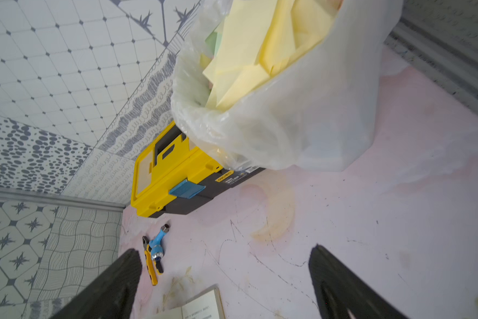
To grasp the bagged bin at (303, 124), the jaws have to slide right.
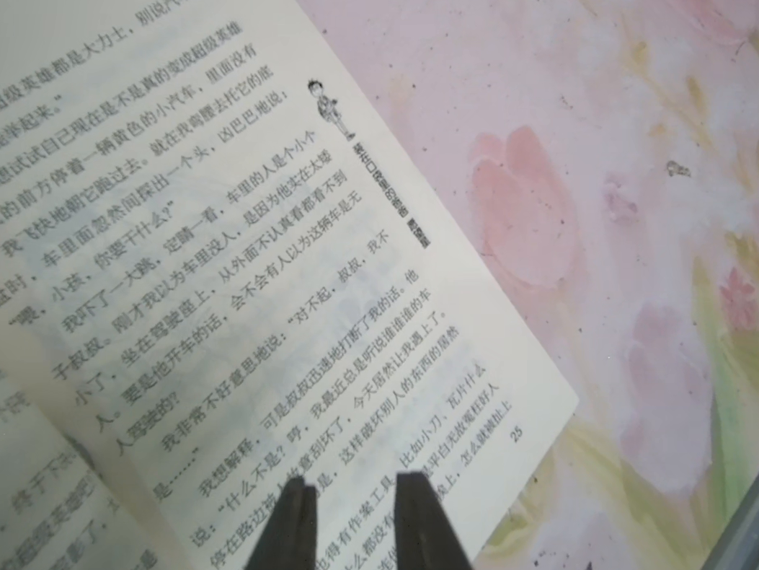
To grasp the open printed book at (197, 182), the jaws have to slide left.
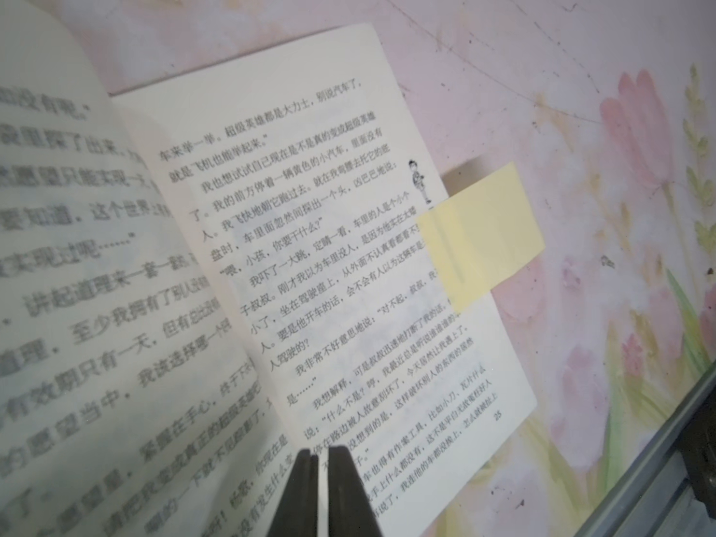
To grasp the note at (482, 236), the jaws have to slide right.
